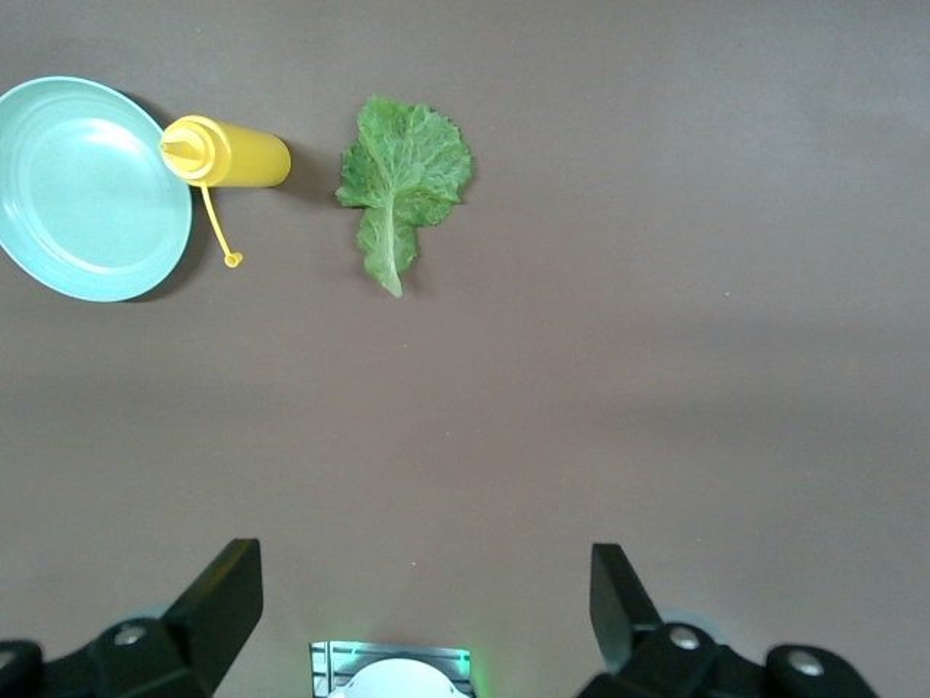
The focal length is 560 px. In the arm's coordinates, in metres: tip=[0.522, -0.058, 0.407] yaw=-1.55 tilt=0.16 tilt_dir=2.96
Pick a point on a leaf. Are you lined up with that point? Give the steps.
Leaf: at (409, 160)
Where the gripper would land: (466, 301)
Offset right in the picture: about -0.050 m
Offset up in the picture: about 0.133 m
Picture right, in the arm's axes = (cos(yaw), sin(yaw)) = (cos(-1.55), sin(-1.55)) = (0.021, -1.000)
Picture up, in the arm's axes = (-sin(yaw), cos(yaw)) = (1.000, 0.021)
Move = offset right * picture right + offset up * picture up = -0.050 * (0.021, -1.000) + 0.133 * (1.000, 0.021) = (0.132, 0.053) m
Goal = tip + move = (0.522, -0.058) + (0.132, 0.053) = (0.654, -0.005) m
Length of the move = sqrt(0.132^2 + 0.053^2) = 0.142 m
Lined up (within 0.02 m)? 0.142 >= 0.02, so no
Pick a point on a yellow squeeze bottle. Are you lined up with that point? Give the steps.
Yellow squeeze bottle: at (208, 151)
Where the gripper would land: (466, 301)
Offset right in the picture: about -0.171 m
Offset up in the picture: about 0.133 m
Picture right, in the arm's axes = (cos(yaw), sin(yaw)) = (cos(-1.55), sin(-1.55)) = (0.021, -1.000)
Picture up, in the arm's axes = (-sin(yaw), cos(yaw)) = (1.000, 0.021)
Move = offset right * picture right + offset up * picture up = -0.171 * (0.021, -1.000) + 0.133 * (1.000, 0.021) = (0.129, 0.174) m
Goal = tip + move = (0.522, -0.058) + (0.129, 0.174) = (0.651, 0.116) m
Length of the move = sqrt(0.129^2 + 0.174^2) = 0.217 m
Lined up (within 0.02 m)? 0.217 >= 0.02, so no
